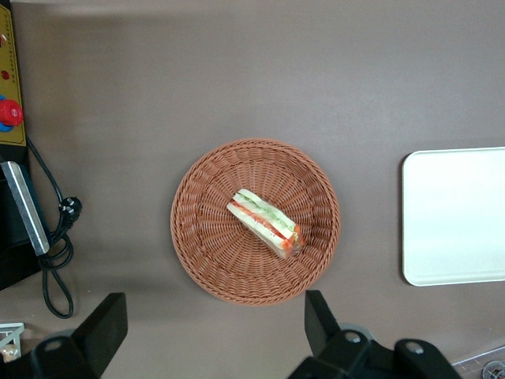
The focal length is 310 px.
<question>Does the basket seen at x=205, y=245 measure wider than 37 cm across? Return a boolean.</question>
<answer>false</answer>
<question>What's the distance from my viewpoint to the sandwich seen at x=266, y=224?</question>
<answer>48.3 cm</answer>
<question>distance from camera to the basket seen at x=205, y=245?</question>
<answer>57.4 cm</answer>
